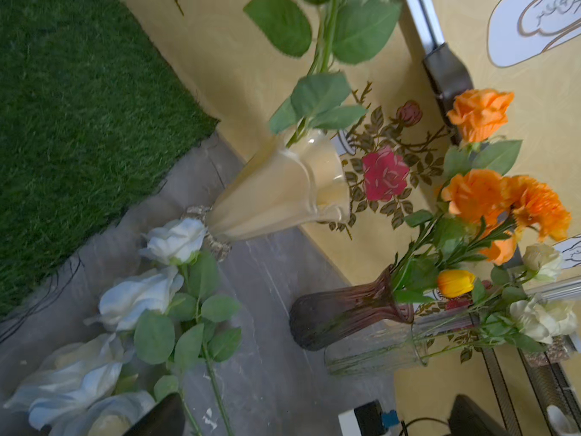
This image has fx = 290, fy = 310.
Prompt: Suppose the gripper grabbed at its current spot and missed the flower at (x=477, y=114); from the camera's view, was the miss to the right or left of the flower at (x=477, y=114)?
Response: left

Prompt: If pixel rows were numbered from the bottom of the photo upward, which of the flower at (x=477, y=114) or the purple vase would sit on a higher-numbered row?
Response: the flower

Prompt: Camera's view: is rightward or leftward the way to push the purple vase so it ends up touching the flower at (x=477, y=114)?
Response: rightward

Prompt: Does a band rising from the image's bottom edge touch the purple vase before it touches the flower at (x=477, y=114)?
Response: yes

